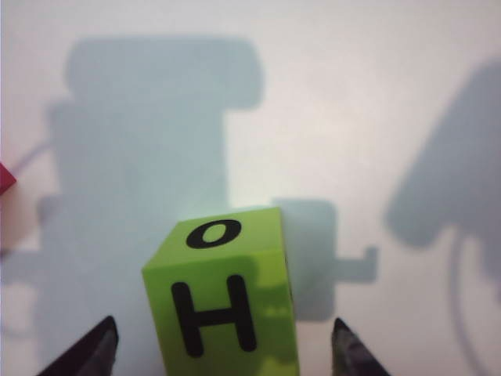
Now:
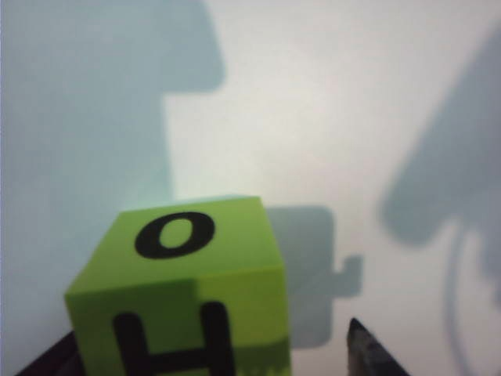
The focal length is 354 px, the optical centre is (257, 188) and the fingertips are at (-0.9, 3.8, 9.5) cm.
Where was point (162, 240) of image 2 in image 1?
[204, 238]
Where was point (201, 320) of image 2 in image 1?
[228, 288]
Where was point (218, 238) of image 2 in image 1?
[242, 234]
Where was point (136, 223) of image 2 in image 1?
[188, 228]
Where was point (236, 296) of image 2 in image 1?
[251, 271]
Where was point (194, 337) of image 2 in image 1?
[224, 299]
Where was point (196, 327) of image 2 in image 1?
[224, 293]
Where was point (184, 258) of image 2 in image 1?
[218, 247]
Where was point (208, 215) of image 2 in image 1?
[237, 221]
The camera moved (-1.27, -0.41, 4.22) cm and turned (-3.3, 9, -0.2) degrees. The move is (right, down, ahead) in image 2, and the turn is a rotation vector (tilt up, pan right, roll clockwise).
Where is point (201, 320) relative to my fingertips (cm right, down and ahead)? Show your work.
In image 1: (228, 288)
Lens distortion: small
Corrected for the turn = (228, 288) rotated by (3.3, -9, 0.2) degrees = (171, 268)
Disparity in y = 268 - 320 = -52 px
Pixels from centre = 268 - 188 = 80 px
Depth = (focal length · move down - pixels from centre · move ahead) / disparity = (354 · (-0.41) - 80 · 4.22) / (-52) = (-145.14 - 337.6) / (-52) = -482.74 / (-52) = 9.3 cm
Right of the camera = (x - centre x) · depth / focal length = (201 - 257) · 9.3 / 354 = -1.5 cm
Down from the camera = (y - centre y) · depth / focal length = (320 - 188) · 9.3 / 354 = 3.5 cm
From the fingertips = (right, down, depth) - fingertips = (-1.5, 3.5, 9.3) - (-0.9, 3.8, 9.5) = (-0.6, -0.3, -0.2) cm
Between the fingers? yes
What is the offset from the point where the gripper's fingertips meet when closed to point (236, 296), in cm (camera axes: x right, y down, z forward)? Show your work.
In image 1: (251, 271)
Lens distortion: small
Corrected for the turn = (251, 271) rotated by (3.3, -9, 0.2) degrees = (195, 251)
Disparity in y = 251 - 296 = -45 px
Pixels from centre = 251 - 188 = 63 px
Depth = (focal length · move down - pixels from centre · move ahead) / disparity = (354 · (-0.41) - 63 · 4.22) / (-45) = (-145.14 - 265.86) / (-45) = -411 / (-45) = 9.1 cm
Right of the camera = (x - centre x) · depth / focal length = (236 - 257) · 9.1 / 354 = -0.5 cm
Down from the camera = (y - centre y) · depth / focal length = (296 - 188) · 9.1 / 354 = 2.8 cm
From the fingertips = (right, down, depth) - fingertips = (-0.5, 2.8, 9.1) - (-0.9, 3.8, 9.5) = (0.4, -1.0, -0.4) cm
Between the fingers? maybe
